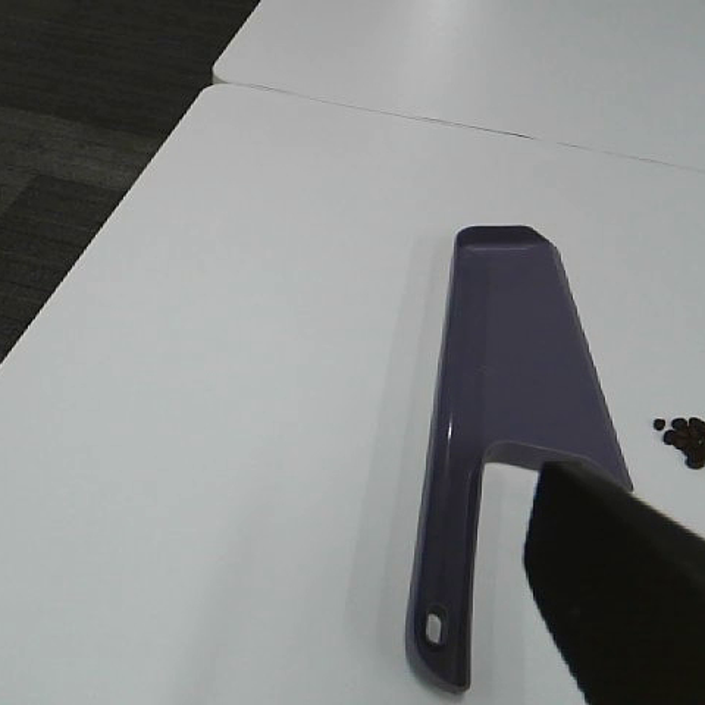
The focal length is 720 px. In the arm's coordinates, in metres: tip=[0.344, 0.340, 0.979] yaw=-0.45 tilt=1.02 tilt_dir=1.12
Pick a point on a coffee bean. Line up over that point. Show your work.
Coffee bean: at (692, 438)
Where the gripper would land: below the image
Error right in the image ≈ 0.272 m
Error up in the image ≈ 0.164 m
Image right, in the arm's axes = (cos(yaw), sin(yaw)) = (cos(-0.45), sin(-0.45)) = (0.900, -0.435)
Image up, in the arm's axes = (-sin(yaw), cos(yaw)) = (0.435, 0.900)
Move = error right * image right + error up * image up = 0.272 * (0.900, -0.435) + 0.164 * (0.435, 0.900) = (0.316, 0.029) m
New position = tip + move = (0.344, 0.340) + (0.316, 0.029) = (0.660, 0.369) m
Length of the move = sqrt(0.316^2 + 0.029^2) = 0.317 m
Lined up to begin with (within 0.02 m)? 0.317 >= 0.02, so no
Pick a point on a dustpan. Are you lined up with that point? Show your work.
Dustpan: at (508, 398)
Where the gripper would land: below the image
Error right in the image ≈ 0.168 m
Error up in the image ≈ 0.189 m
Image right, in the arm's axes = (cos(yaw), sin(yaw)) = (cos(-0.45), sin(-0.45)) = (0.900, -0.435)
Image up, in the arm's axes = (-sin(yaw), cos(yaw)) = (0.435, 0.900)
Move = error right * image right + error up * image up = 0.168 * (0.900, -0.435) + 0.189 * (0.435, 0.900) = (0.233, 0.097) m
New position = tip + move = (0.344, 0.340) + (0.233, 0.097) = (0.577, 0.437) m
Length of the move = sqrt(0.233^2 + 0.097^2) = 0.252 m
Lined up (within 0.02 m)? 0.252 >= 0.02, so no
